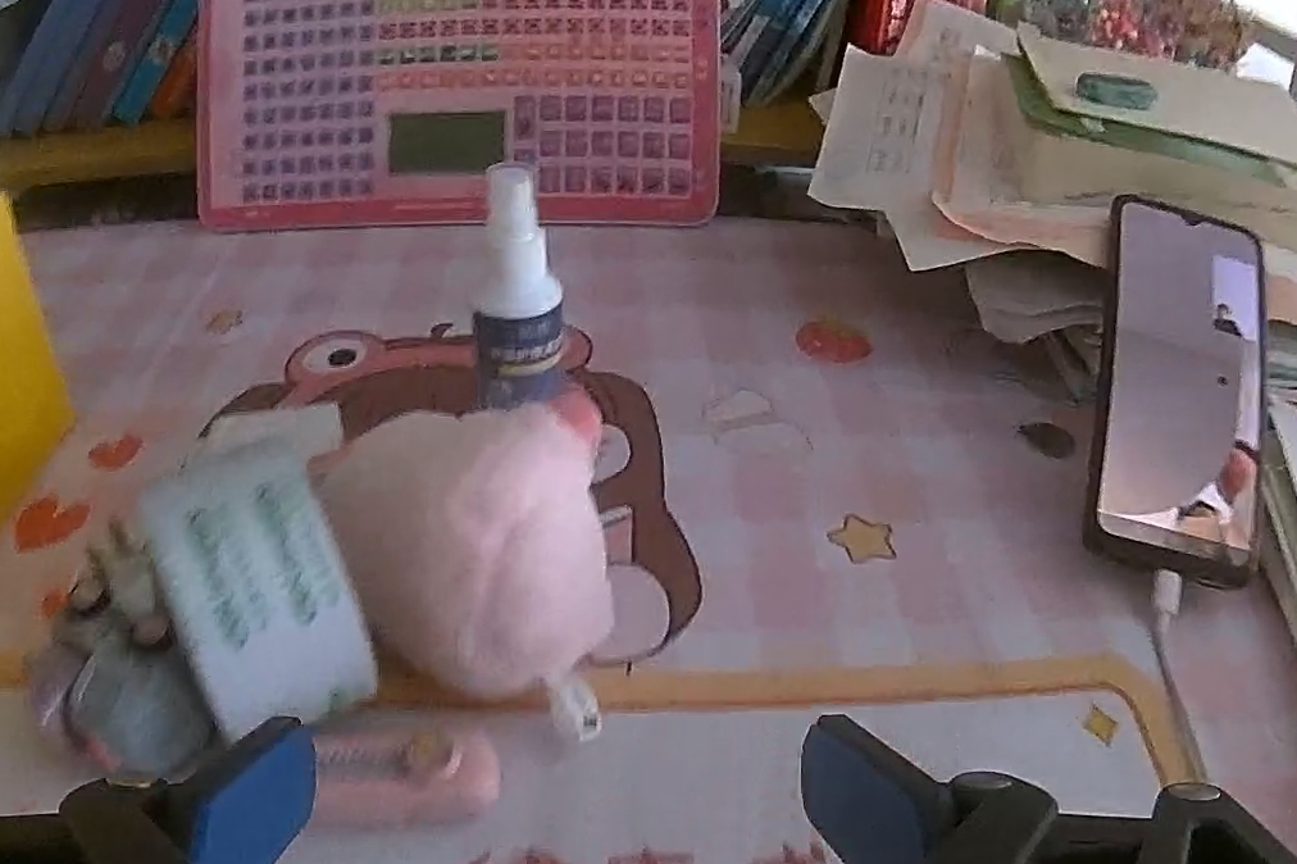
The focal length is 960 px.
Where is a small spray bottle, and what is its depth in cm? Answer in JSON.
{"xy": [518, 312], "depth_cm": 32.7}
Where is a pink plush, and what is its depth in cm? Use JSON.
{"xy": [468, 526], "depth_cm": 24.8}
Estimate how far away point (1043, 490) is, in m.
0.358
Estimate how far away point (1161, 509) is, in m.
0.306
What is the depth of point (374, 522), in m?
0.252
